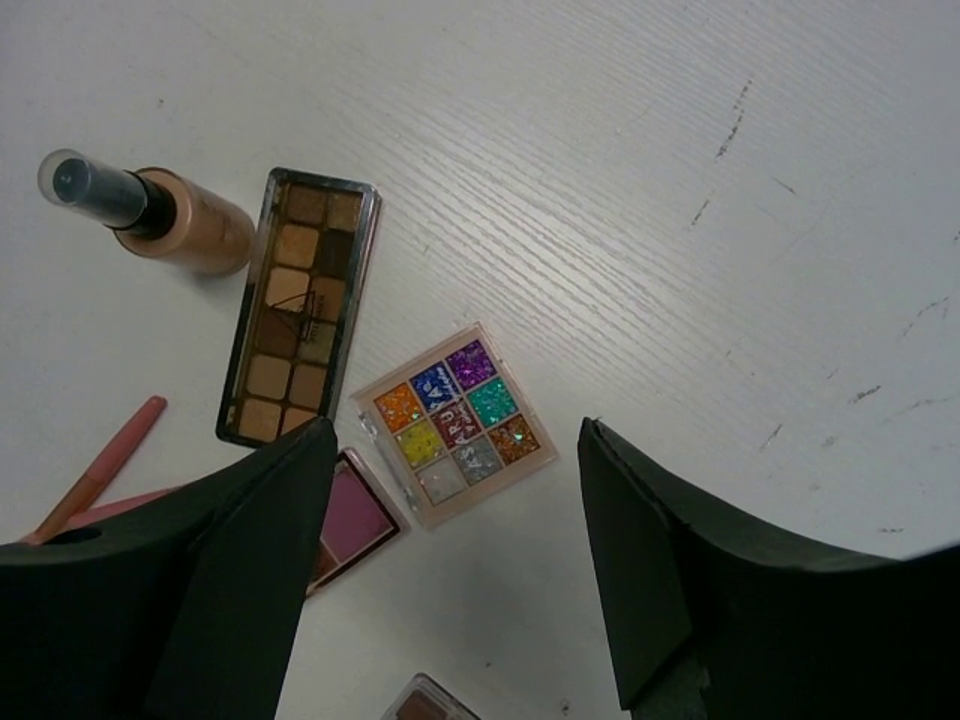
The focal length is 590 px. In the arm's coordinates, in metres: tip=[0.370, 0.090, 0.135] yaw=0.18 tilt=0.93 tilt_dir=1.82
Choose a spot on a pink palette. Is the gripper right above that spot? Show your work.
Pink palette: pixel (356, 515)
Going straight down, the gripper lands at: (489, 415)
Error right in the picture ≈ -0.061 m
Error up in the picture ≈ -0.047 m
Picture right, in the arm's axes = (cos(yaw), sin(yaw)) = (cos(0.18), sin(0.18)) = (0.984, 0.179)
Picture up, in the arm's axes = (-sin(yaw), cos(yaw)) = (-0.179, 0.984)
Move = error right × picture right + error up × picture up = -0.061 × (0.984, 0.179) + (-0.047) × (-0.179, 0.984) = (-0.052, -0.057) m
Target = tip + move = (0.370, 0.090) + (-0.052, -0.057) = (0.318, 0.033) m
Length of the move = √((-0.052)² + (-0.057)²) = 0.077 m
Lined up (within 0.02 m)? 0.077 ≥ 0.02, so no
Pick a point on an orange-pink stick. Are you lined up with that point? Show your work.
Orange-pink stick: pixel (104, 467)
Going straight down, the gripper lands at: (489, 415)
Error right in the picture ≈ -0.188 m
Error up in the picture ≈ -0.027 m
Picture right, in the arm's axes = (cos(yaw), sin(yaw)) = (cos(0.18), sin(0.18)) = (0.984, 0.179)
Picture up, in the arm's axes = (-sin(yaw), cos(yaw)) = (-0.179, 0.984)
Move = error right × picture right + error up × picture up = -0.188 × (0.984, 0.179) + (-0.027) × (-0.179, 0.984) = (-0.180, -0.060) m
Target = tip + move = (0.370, 0.090) + (-0.180, -0.060) = (0.190, 0.030) m
Length of the move = √((-0.180)² + (-0.060)²) = 0.190 m
Lined up (within 0.02 m)? 0.190 ≥ 0.02, so no
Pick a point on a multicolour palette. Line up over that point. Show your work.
Multicolour palette: pixel (464, 399)
Going straight down, the gripper lands at: (489, 415)
Error right in the picture ≈ -0.011 m
Error up in the picture ≈ 0.007 m
Picture right, in the arm's axes = (cos(yaw), sin(yaw)) = (cos(0.18), sin(0.18)) = (0.984, 0.179)
Picture up, in the arm's axes = (-sin(yaw), cos(yaw)) = (-0.179, 0.984)
Move = error right × picture right + error up × picture up = -0.011 × (0.984, 0.179) + 0.007 × (-0.179, 0.984) = (-0.012, 0.005) m
Target = tip + move = (0.370, 0.090) + (-0.012, 0.005) = (0.358, 0.095) m
Length of the move = √((-0.012)² + 0.005²) = 0.013 m
Lined up before the move (within 0.02 m)? 0.013 < 0.02, so yes
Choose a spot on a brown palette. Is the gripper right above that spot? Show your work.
Brown palette: pixel (300, 308)
Going straight down, the gripper lands at: (489, 415)
Error right in the picture ≈ -0.088 m
Error up in the picture ≈ 0.048 m
Picture right, in the arm's axes = (cos(yaw), sin(yaw)) = (cos(0.18), sin(0.18)) = (0.984, 0.179)
Picture up, in the arm's axes = (-sin(yaw), cos(yaw)) = (-0.179, 0.984)
Move = error right × picture right + error up × picture up = -0.088 × (0.984, 0.179) + 0.048 × (-0.179, 0.984) = (-0.095, 0.031) m
Target = tip + move = (0.370, 0.090) + (-0.095, 0.031) = (0.275, 0.121) m
Length of the move = √((-0.095)² + 0.031²) = 0.100 m
Lined up (within 0.02 m)? 0.100 ≥ 0.02, so no
